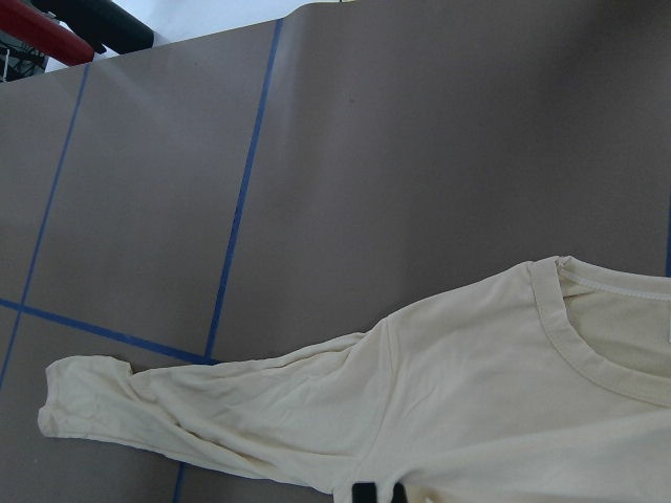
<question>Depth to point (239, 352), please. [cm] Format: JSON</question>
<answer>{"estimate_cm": 49.3}</answer>
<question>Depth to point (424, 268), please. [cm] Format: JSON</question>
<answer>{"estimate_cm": 41.1}</answer>
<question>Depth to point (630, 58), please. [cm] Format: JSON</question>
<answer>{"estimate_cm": 35.9}</answer>
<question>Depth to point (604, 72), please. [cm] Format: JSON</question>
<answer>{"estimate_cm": 36.6}</answer>
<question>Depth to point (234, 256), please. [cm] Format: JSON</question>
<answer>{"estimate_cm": 52.5}</answer>
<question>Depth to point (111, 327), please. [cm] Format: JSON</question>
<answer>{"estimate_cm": 60.6}</answer>
